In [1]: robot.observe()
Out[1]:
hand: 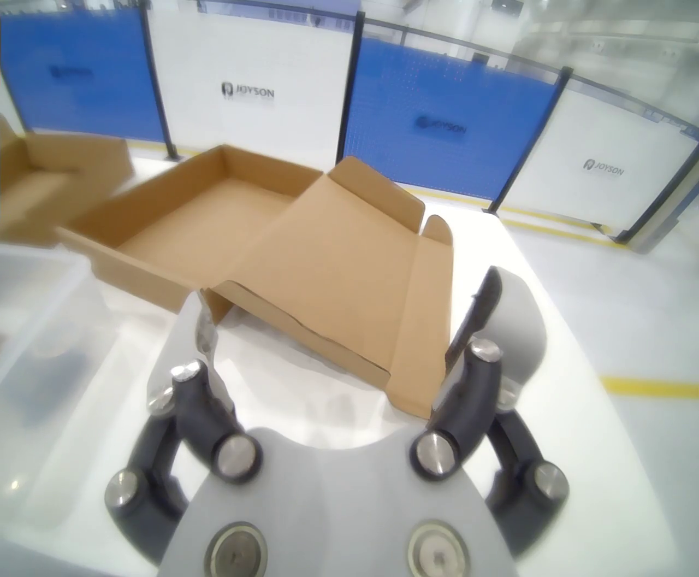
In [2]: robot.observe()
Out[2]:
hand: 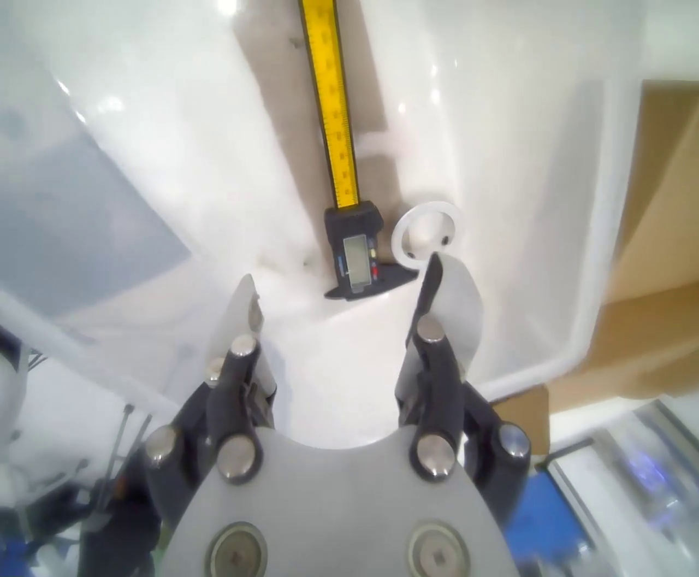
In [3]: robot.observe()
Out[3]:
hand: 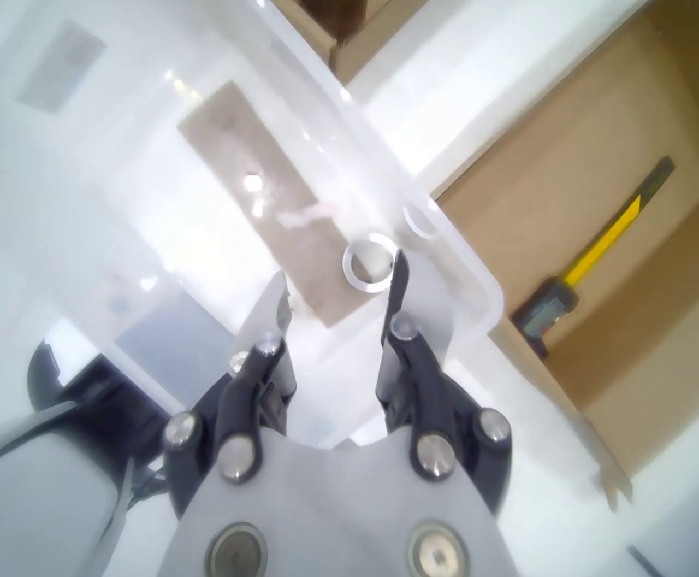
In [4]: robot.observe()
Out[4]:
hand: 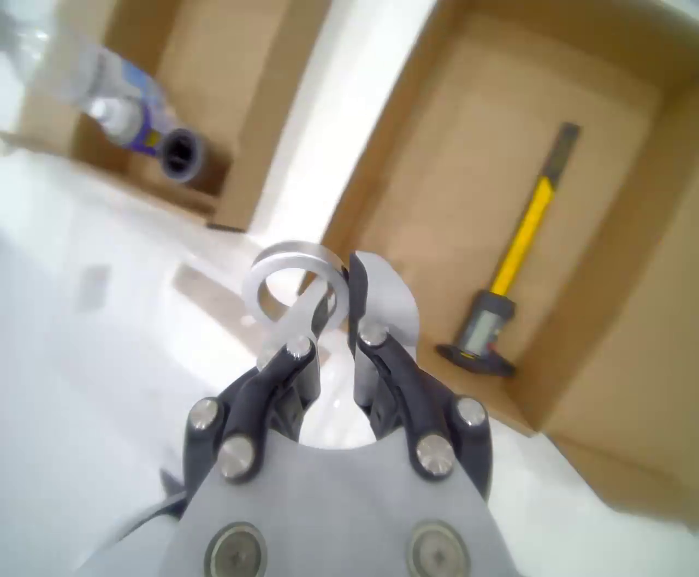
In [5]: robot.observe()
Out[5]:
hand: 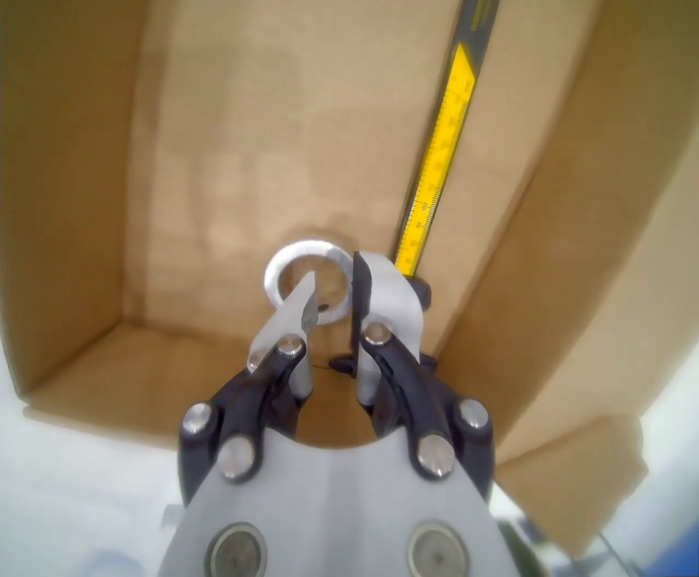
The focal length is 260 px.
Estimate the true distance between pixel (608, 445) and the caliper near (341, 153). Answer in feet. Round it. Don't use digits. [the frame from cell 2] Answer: sixteen feet
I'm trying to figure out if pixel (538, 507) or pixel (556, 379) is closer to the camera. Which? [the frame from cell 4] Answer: pixel (556, 379)
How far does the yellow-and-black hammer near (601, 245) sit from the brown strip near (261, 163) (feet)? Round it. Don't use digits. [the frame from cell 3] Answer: one foot
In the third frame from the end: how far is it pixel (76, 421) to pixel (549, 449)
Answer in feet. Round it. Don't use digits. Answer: three feet
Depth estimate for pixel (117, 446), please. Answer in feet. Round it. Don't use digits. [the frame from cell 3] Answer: two feet
